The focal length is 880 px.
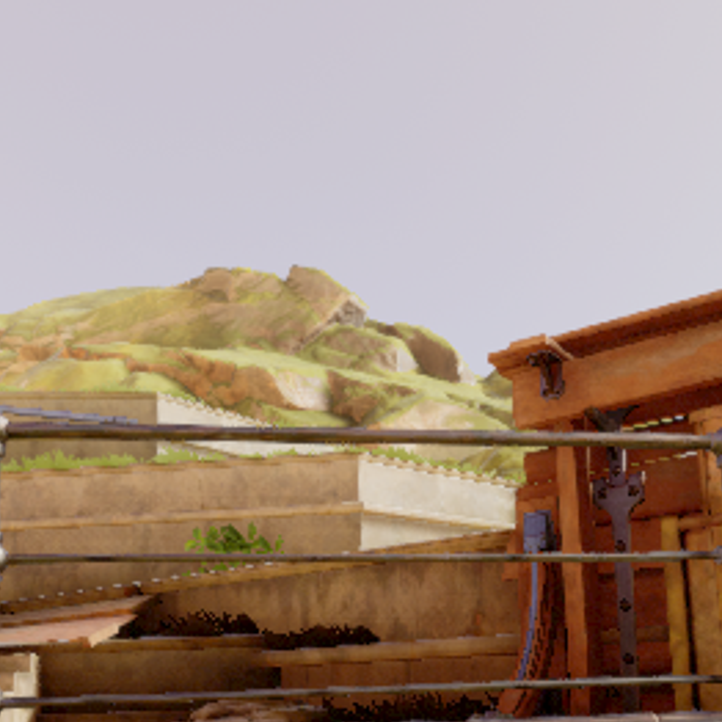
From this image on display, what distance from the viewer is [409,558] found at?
241 cm

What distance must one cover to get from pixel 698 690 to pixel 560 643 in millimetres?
1347

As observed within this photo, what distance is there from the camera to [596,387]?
193 inches

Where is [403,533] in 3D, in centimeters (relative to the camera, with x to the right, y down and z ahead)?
(44, 181, 886)

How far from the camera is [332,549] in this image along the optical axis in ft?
27.8

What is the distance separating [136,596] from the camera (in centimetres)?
727

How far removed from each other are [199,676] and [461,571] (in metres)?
2.18

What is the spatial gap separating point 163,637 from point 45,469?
3361 mm

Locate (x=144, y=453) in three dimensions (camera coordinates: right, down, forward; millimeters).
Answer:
(-2766, 1276, 11365)

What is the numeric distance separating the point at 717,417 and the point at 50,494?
22.8ft

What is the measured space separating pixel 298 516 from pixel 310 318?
15061 mm

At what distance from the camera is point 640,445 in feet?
8.68

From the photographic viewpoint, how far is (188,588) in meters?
6.93

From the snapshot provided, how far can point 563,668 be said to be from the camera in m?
4.78

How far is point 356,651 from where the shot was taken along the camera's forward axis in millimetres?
5710

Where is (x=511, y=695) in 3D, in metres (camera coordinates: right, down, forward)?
(0.81, 1.80, 4.42)

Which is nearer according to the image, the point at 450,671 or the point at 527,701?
the point at 527,701

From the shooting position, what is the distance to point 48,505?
895cm

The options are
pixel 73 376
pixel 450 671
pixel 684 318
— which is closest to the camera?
pixel 684 318

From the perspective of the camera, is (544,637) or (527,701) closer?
(527,701)

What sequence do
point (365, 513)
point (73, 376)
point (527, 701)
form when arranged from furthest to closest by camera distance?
point (73, 376)
point (365, 513)
point (527, 701)

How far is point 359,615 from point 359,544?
2527mm

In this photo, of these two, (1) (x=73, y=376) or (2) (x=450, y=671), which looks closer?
(2) (x=450, y=671)
